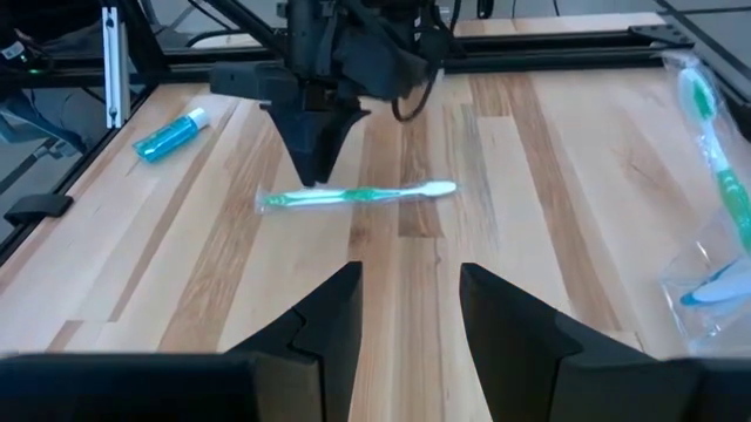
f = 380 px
<question>Determine whether the wrapped green toothbrush is within 60 cm of the end-effector fingertips. Write 1 for yes and 0 for no.</question>
<answer>1</answer>
